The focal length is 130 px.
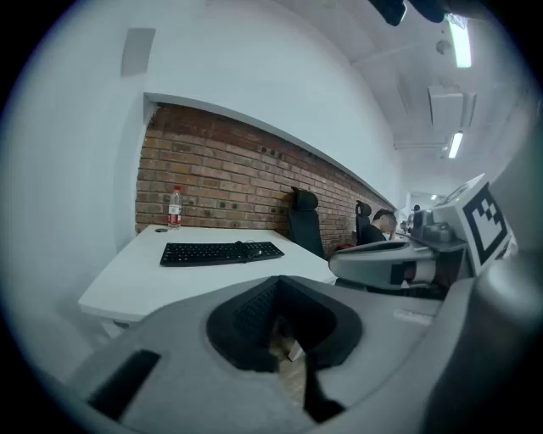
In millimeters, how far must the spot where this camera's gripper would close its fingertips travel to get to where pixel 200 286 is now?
281

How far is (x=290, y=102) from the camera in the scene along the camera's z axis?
688mm

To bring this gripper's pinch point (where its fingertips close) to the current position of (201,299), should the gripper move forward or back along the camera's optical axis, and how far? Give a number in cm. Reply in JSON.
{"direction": "back", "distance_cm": 4.5}

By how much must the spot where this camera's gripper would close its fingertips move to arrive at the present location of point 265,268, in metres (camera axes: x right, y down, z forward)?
(-0.039, 0.133, 0.315)

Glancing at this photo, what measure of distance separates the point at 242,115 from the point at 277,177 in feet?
1.540

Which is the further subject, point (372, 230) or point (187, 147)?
point (372, 230)

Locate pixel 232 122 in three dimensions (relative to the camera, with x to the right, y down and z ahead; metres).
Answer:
(-0.261, -0.574, 0.676)

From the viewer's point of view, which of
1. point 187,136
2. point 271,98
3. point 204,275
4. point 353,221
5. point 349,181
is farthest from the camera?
point 353,221

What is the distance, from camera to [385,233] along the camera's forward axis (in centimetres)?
113.0

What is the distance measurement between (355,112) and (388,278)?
5.861 feet

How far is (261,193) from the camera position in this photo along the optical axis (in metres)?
0.871

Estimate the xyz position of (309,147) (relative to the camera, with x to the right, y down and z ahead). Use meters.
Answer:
(0.261, -0.510, 0.896)

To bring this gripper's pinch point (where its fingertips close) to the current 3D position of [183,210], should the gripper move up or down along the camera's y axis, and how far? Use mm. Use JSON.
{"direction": "up", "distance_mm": 76}

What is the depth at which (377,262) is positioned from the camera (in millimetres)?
88

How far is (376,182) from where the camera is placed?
164.1 cm

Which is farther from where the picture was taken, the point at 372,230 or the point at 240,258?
the point at 372,230

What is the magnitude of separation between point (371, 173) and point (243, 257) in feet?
6.288

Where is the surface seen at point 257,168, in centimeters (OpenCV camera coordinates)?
(-11.6, -31.0, 82.2)

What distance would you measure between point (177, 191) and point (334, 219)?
145.4cm

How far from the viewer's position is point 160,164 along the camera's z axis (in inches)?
20.69

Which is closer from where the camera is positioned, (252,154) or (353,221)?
(252,154)

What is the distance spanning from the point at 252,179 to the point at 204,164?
0.307 meters

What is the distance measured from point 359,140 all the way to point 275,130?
112.4 centimetres

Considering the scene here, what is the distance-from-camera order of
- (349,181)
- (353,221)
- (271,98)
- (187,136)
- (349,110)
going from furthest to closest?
(353,221)
(349,181)
(349,110)
(271,98)
(187,136)

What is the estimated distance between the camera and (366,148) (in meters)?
1.316

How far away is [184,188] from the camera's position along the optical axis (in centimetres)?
61.8

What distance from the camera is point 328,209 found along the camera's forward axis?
130.1 centimetres
